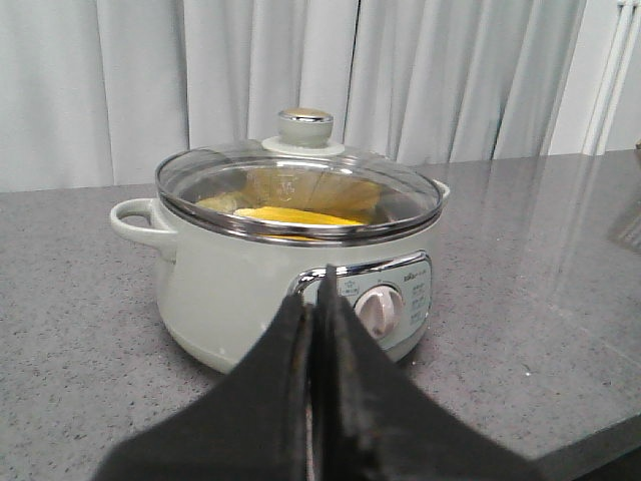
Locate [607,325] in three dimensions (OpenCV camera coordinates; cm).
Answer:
(28.9, 10.8, 50.1)

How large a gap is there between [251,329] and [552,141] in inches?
41.89

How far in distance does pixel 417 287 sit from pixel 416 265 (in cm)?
1.7

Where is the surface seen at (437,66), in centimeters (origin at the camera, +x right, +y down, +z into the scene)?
(22.2, -29.0, 94.5)

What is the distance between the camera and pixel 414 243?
35.2 cm

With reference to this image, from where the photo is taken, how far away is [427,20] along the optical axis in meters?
0.891

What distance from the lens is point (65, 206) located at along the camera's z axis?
0.681m

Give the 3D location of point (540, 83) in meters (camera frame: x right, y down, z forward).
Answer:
(0.478, -0.294, 1.080)

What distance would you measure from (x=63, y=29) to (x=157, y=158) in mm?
218

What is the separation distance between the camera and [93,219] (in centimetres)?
65.0

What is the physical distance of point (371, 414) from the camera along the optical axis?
68 millimetres

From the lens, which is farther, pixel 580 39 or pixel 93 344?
pixel 580 39

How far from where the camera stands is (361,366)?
0.279 feet

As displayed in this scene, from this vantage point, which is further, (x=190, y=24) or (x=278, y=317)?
(x=190, y=24)

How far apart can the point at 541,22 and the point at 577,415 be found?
877mm

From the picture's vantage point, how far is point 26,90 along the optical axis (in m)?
0.676

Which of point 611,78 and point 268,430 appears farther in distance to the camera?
point 611,78

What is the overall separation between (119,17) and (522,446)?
2.276 feet

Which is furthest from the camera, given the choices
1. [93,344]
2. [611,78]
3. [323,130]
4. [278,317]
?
[611,78]

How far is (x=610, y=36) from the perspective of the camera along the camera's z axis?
1117 mm

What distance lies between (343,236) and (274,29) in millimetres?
572

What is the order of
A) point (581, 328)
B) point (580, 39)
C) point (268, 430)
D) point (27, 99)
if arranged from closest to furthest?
point (268, 430) < point (581, 328) < point (27, 99) < point (580, 39)

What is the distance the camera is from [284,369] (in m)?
0.083
